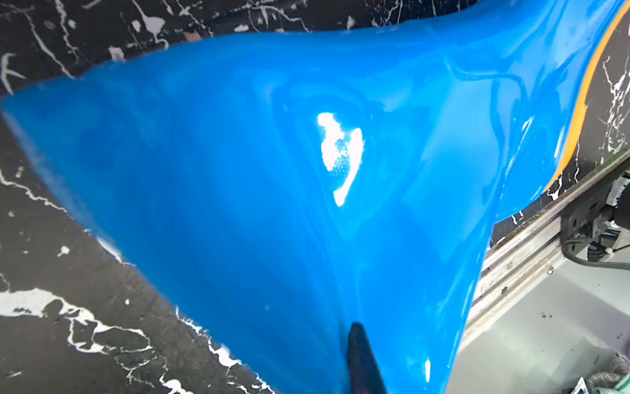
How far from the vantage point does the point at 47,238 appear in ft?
0.535

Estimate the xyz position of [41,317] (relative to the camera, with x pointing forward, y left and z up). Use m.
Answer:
(0.176, 0.136, -0.055)

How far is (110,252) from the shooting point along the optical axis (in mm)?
176

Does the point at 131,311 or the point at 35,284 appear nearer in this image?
the point at 35,284

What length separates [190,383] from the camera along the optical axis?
0.227 meters

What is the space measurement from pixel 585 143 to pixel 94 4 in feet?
1.390

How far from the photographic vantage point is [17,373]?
0.183 metres

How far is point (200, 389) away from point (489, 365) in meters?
0.338

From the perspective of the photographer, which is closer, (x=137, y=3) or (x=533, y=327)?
(x=137, y=3)

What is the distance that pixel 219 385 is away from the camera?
23.7cm

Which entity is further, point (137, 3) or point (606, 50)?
point (606, 50)

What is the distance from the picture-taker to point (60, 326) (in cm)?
18.2

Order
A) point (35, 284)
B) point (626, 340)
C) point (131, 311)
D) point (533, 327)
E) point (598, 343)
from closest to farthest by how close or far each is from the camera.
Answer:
1. point (35, 284)
2. point (131, 311)
3. point (533, 327)
4. point (598, 343)
5. point (626, 340)

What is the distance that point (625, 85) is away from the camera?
0.304 m

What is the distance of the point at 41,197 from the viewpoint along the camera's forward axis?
0.510 feet

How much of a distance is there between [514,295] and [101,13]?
0.428 m

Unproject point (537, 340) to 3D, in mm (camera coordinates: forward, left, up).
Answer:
(420, -300, -179)

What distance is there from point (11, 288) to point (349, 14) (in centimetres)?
21.3

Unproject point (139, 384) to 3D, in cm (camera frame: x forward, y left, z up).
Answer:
(21.3, 10.5, -10.5)

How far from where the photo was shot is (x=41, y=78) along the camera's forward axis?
0.138 m

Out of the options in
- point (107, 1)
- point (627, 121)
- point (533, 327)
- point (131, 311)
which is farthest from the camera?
point (533, 327)

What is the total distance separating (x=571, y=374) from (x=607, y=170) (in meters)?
0.354

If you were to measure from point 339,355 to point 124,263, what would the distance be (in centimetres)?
14.3
